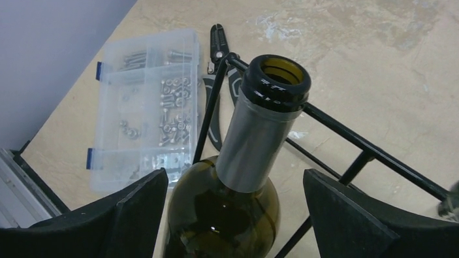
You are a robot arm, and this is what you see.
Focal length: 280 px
<question>From the jaws, how far left or right is the olive-green wine bottle? [cm] Tell me briefly.</question>
<answer>0.6 cm left, approximately.</answer>
<question>i need the depth for the olive-green wine bottle
[cm] Answer in a sentence.</question>
<answer>I'd say 15.1 cm.</answer>
